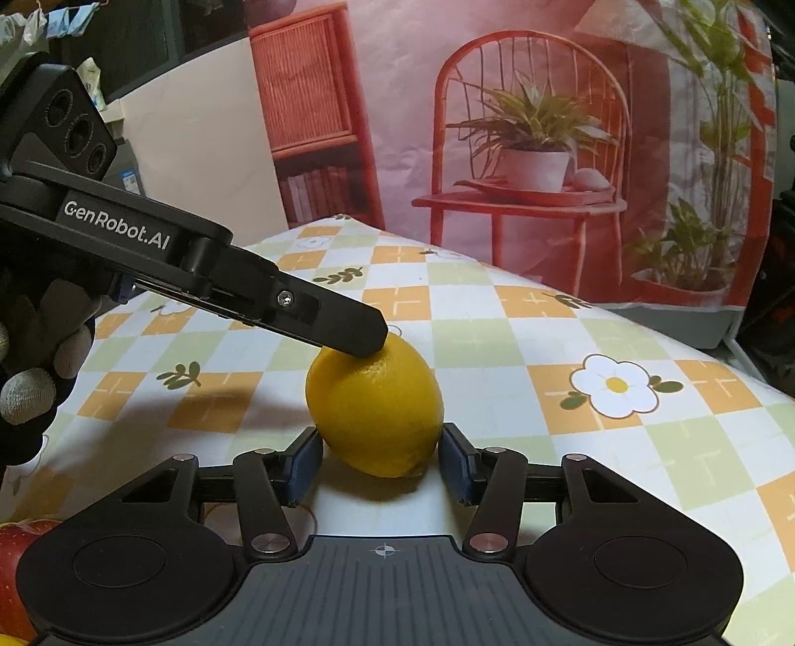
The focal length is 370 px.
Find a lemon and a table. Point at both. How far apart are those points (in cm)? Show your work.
Lemon: pixel (375, 408), depth ≈ 11.9 cm
Table: pixel (646, 447), depth ≈ 14.4 cm
Difference in the image plane ≈ 13.7 cm
Depth difference = 14.4 - 11.9 = 2.5 cm
Total distance = √(difference in the image plane² + depth difference²) = √(13.7² + 2.5²) = 13.9 cm
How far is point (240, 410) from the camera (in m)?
0.210
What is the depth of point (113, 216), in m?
0.072
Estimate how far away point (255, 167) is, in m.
0.969
